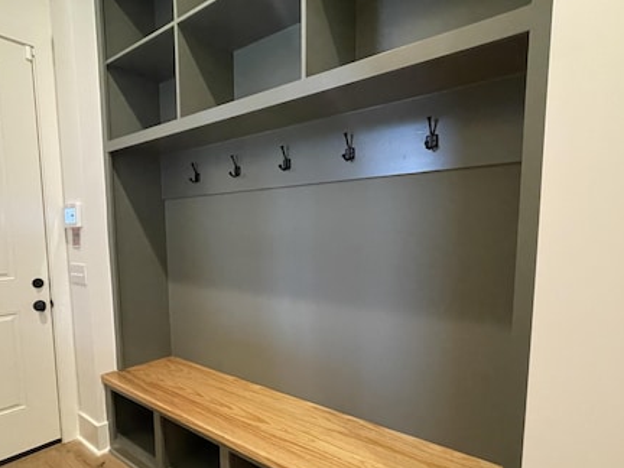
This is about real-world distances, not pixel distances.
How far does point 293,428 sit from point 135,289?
4.29 feet

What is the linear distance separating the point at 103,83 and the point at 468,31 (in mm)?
1893

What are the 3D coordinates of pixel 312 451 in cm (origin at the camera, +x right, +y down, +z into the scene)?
(0, 78, 120)

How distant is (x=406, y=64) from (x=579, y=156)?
523 mm

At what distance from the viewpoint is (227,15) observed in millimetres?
1599

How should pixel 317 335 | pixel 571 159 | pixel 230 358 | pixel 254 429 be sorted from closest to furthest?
1. pixel 571 159
2. pixel 254 429
3. pixel 317 335
4. pixel 230 358

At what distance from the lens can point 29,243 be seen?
2043mm

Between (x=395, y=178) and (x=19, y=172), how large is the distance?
199 cm

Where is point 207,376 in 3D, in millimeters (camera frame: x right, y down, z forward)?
(-582, 801, 1932)

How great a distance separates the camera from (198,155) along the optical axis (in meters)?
2.07

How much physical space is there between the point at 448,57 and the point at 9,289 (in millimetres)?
2339

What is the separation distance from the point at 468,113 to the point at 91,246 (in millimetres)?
1944

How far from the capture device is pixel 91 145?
2.05m

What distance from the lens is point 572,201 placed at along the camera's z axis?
2.22 ft

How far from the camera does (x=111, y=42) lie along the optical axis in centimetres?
209

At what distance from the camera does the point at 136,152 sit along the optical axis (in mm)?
2133

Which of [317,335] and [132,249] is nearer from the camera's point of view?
[317,335]

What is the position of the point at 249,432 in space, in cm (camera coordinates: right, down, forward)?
(-25, 78, 133)

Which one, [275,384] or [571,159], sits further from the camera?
[275,384]

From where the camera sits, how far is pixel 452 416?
1.23 m

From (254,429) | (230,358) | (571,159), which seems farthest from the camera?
(230,358)

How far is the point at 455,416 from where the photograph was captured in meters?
1.22

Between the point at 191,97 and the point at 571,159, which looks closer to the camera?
the point at 571,159
